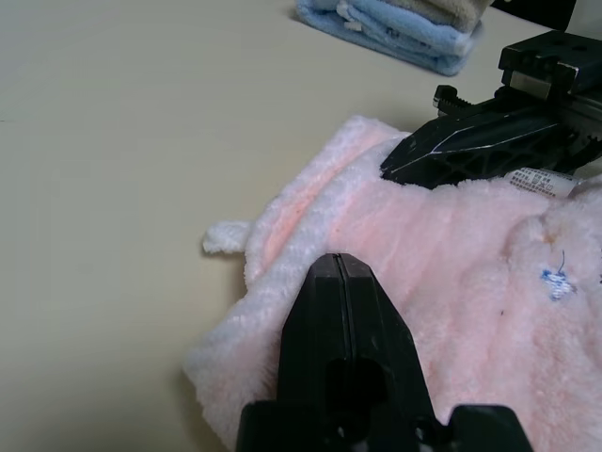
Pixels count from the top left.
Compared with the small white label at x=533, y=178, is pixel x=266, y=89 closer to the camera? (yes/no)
No

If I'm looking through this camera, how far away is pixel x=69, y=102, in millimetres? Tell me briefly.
Roughly 207 mm from the viewpoint.

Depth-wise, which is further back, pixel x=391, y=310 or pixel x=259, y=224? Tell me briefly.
Pixel x=259, y=224, by depth.

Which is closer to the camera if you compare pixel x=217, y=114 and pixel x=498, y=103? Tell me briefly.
Pixel x=498, y=103, I think.

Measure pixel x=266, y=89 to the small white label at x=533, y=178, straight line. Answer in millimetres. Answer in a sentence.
It comes to 176 mm.

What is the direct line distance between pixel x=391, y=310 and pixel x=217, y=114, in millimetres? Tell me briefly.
Roughly 178 mm in a straight line.

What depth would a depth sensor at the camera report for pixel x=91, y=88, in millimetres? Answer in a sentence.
I'd estimate 221 mm.

